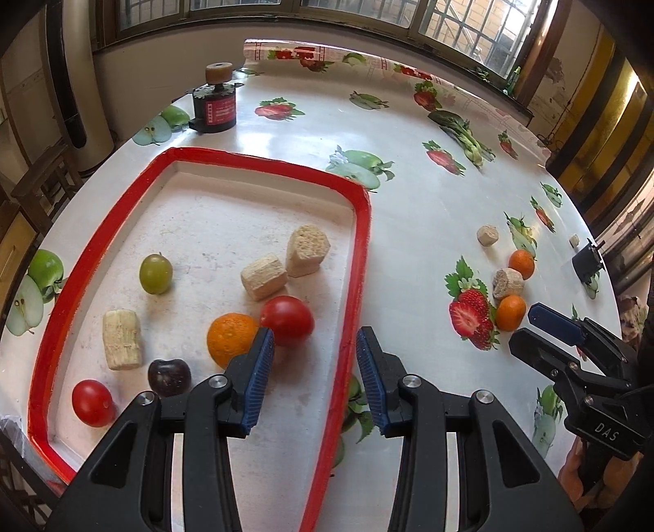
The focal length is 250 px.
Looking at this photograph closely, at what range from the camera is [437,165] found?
31.5 centimetres

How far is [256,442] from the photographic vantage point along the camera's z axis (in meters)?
0.12

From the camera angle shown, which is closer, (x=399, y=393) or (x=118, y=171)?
(x=399, y=393)

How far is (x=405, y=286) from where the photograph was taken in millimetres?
199

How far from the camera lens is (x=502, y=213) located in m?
0.29

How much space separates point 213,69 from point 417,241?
11.70 inches

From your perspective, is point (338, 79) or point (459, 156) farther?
point (338, 79)

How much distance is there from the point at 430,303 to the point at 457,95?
21.67 inches

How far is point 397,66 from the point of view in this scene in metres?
0.36

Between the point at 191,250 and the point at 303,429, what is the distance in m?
0.15

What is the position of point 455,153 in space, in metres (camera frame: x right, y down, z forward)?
(0.246, -0.201, 0.357)

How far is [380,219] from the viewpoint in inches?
9.16

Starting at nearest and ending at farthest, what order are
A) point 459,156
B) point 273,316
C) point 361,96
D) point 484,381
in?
point 273,316, point 484,381, point 459,156, point 361,96

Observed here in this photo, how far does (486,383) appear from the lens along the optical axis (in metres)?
0.16

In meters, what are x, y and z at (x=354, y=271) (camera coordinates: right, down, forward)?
(0.029, 0.002, 0.179)

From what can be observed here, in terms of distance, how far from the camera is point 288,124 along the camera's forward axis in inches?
11.98

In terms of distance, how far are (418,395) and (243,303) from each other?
0.13 meters

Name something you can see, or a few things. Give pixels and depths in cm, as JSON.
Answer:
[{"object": "table", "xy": [429, 229], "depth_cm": 23.9}]
